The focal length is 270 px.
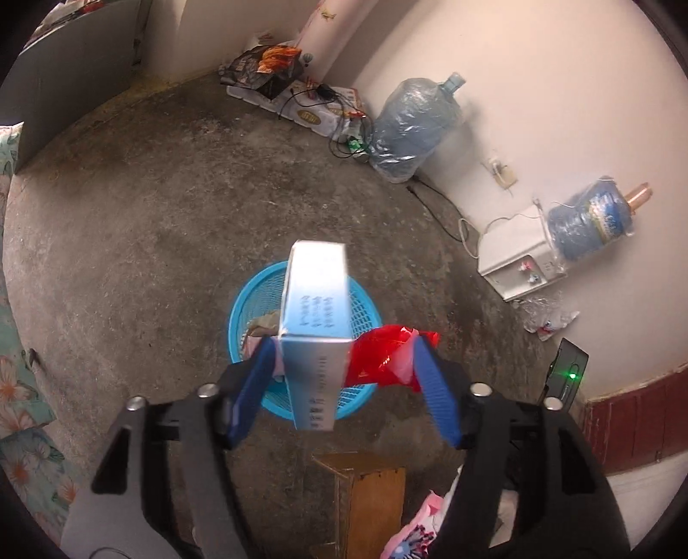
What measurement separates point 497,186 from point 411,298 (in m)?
0.700

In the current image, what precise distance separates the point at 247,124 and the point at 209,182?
11.86 inches

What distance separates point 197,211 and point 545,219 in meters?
1.256

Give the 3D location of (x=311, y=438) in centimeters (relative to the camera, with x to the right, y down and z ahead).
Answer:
(-7.9, 37.3, 51.3)

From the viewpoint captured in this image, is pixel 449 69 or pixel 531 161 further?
pixel 531 161

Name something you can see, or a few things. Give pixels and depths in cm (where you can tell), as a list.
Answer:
- blue basket (241,301): 35.0 cm
- pale blue box (316,310)

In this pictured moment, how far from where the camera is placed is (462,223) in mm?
1168

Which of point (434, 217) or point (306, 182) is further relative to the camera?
point (434, 217)

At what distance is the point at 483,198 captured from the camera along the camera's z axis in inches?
42.74

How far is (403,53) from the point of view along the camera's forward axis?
0.777 m

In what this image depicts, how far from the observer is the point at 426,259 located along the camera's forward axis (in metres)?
0.922

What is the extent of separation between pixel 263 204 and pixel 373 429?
2.169ft

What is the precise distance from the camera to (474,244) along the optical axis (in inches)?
45.49

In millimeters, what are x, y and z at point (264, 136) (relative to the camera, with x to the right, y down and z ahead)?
(-275, -457, 767)

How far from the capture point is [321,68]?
0.814m

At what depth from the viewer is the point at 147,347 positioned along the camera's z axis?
0.416 m

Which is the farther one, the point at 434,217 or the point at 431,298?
the point at 434,217

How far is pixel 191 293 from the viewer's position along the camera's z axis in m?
0.507
